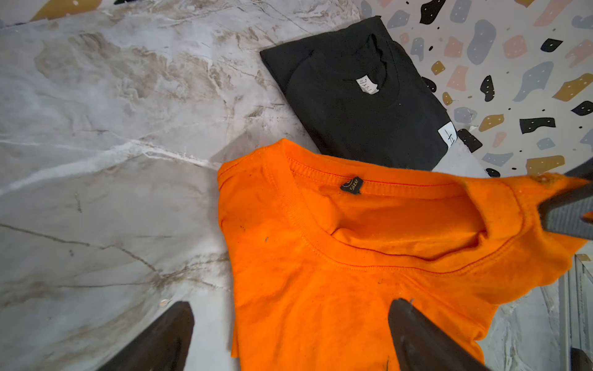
- Depth check: which is nearer the camera, the spot at column 267, row 302 or the black t-shirt at pixel column 352, row 105?
- The spot at column 267, row 302.
- Looking at this photo, what's the depth of the spot at column 82, row 20? Report lengths in mm.
- About 173 mm.
- how far is it the spot at column 267, row 302 to the black t-shirt at pixel column 352, row 105
Report lengths in mm.
- About 227 mm.
- depth of the spot at column 356, row 35 relative to the spot at column 59, row 352, how much more
Report lengths in mm.
- About 186 mm.
